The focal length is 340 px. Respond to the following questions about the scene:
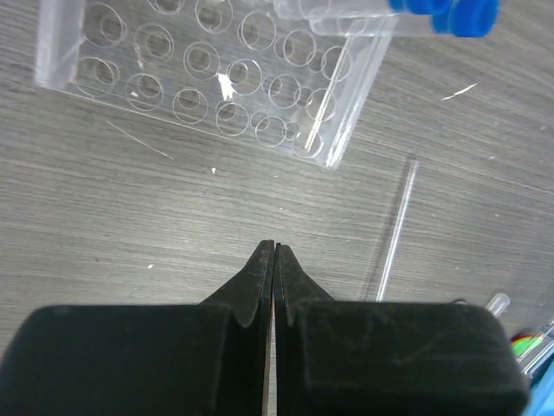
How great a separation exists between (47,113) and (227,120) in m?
0.086

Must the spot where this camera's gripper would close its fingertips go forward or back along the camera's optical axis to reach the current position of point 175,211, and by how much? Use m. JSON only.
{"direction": "forward", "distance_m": 0.049}

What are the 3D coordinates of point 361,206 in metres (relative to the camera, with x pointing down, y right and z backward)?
(-0.002, 0.057, -0.230)

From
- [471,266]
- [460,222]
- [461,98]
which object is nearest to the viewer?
[461,98]

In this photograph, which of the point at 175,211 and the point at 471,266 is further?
the point at 471,266

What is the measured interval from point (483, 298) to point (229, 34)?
1.012ft

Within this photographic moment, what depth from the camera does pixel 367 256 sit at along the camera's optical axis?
252 mm

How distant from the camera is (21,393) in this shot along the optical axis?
0.098 feet

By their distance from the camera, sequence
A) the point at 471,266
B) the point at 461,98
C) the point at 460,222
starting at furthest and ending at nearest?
1. the point at 471,266
2. the point at 460,222
3. the point at 461,98

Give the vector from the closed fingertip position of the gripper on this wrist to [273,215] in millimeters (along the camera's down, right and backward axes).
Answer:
(-13, 0, -67)

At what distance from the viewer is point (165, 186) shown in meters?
0.190

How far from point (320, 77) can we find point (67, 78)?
0.412 ft

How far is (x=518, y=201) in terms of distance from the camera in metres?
0.267

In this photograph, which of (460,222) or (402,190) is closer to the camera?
(402,190)

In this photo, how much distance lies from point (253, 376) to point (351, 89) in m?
0.171

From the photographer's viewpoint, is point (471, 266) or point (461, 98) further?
point (471, 266)

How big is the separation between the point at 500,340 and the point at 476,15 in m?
0.110

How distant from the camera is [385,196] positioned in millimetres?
232

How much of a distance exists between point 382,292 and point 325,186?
112 millimetres

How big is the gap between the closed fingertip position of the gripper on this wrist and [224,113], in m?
0.080

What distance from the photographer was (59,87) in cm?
15.7

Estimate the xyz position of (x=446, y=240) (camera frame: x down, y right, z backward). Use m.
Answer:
(0.024, 0.133, -0.265)

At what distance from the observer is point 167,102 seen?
171mm

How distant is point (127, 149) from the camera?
6.94 inches

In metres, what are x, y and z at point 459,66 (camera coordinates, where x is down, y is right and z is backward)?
(-0.087, 0.110, -0.203)

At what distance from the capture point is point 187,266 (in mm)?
216

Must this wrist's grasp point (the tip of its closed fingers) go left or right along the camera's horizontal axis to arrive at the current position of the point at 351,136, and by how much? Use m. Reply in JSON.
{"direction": "right", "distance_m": 0.047}
